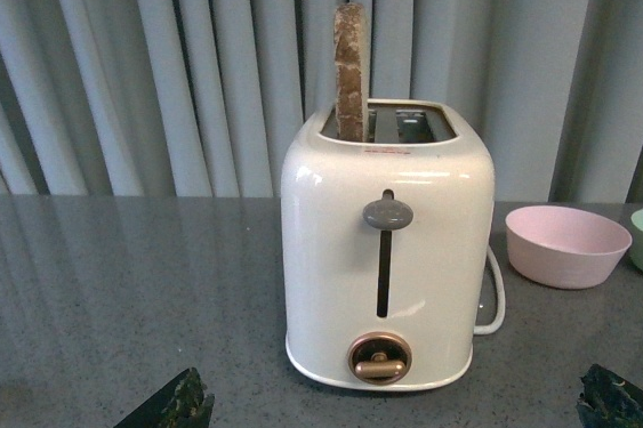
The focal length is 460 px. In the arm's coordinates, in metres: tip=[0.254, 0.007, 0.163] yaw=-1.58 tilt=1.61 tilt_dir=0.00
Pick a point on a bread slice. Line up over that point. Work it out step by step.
Bread slice: pixel (351, 22)
Spot straight below the gripper: below the picture
Gap right in the picture ≈ -0.007 m
Gap up in the picture ≈ 0.238 m
Picture right, in the arm's axes = (cos(yaw), sin(yaw)) = (cos(-1.58), sin(-1.58)) = (-0.009, -1.000)
Picture up, in the arm's axes = (-sin(yaw), cos(yaw)) = (1.000, -0.009)
Move = gap right × picture right + gap up × picture up = -0.007 × (-0.009, -1.000) + 0.238 × (1.000, -0.009) = (0.238, 0.005) m
Target = tip + move = (0.254, 0.007) + (0.238, 0.005) = (0.492, 0.012) m
Distance to move = √(0.238² + 0.005²) = 0.238 m
Lined up already (within 0.02 m)? 0.238 ≥ 0.02, so no
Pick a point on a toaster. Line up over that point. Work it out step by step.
Toaster: pixel (386, 214)
Spot straight below the gripper: below the picture
Gap right in the picture ≈ 0.011 m
Gap up in the picture ≈ 0.121 m
Picture right, in the arm's axes = (cos(yaw), sin(yaw)) = (cos(-1.58), sin(-1.58)) = (-0.009, -1.000)
Picture up, in the arm's axes = (-sin(yaw), cos(yaw)) = (1.000, -0.009)
Move = gap right × picture right + gap up × picture up = 0.011 × (-0.009, -1.000) + 0.121 × (1.000, -0.009) = (0.121, -0.012) m
Target = tip + move = (0.254, 0.007) + (0.121, -0.012) = (0.375, -0.005) m
Distance to move = √(0.121² + (-0.012)²) = 0.122 m
Lined up already (within 0.02 m)? 0.122 ≥ 0.02, so no
